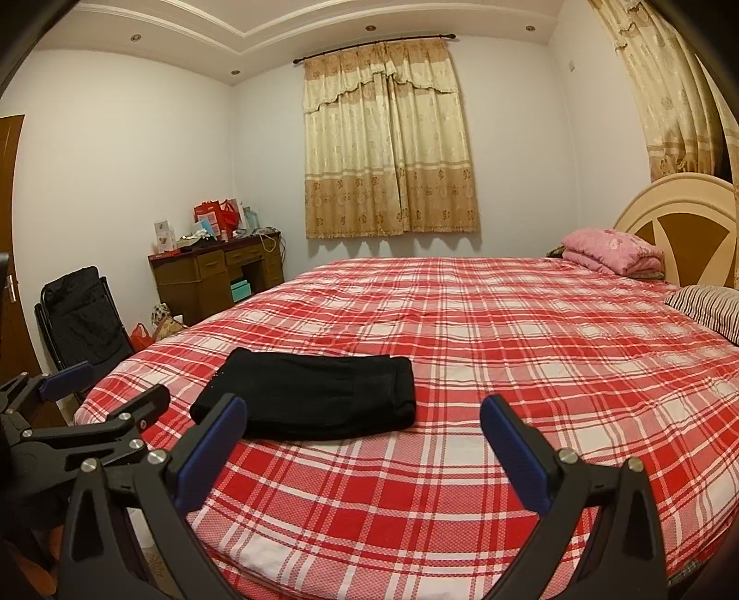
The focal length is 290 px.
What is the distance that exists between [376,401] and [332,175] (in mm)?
2362

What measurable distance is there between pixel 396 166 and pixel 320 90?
1.091 metres

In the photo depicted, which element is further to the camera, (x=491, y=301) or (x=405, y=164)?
(x=405, y=164)

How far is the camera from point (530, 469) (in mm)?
65

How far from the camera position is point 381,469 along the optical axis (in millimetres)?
262

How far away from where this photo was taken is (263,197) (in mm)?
2520

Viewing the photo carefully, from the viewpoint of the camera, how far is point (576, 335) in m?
0.468

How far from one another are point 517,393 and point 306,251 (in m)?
2.479

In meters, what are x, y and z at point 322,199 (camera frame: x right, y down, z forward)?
(-0.335, -1.024, 2.351)

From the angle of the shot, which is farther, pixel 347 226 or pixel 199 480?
pixel 347 226

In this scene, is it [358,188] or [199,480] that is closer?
[199,480]

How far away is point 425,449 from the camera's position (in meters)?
0.279

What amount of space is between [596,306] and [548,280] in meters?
0.319

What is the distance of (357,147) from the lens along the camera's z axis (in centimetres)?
211.4

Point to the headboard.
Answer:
(683, 222)

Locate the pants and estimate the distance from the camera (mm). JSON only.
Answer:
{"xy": [310, 397], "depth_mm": 342}

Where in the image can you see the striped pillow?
(711,304)

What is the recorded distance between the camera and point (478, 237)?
2.151 metres

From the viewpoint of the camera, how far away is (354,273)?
1.225 m

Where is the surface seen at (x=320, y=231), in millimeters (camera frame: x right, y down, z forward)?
(-356, -755, 2452)
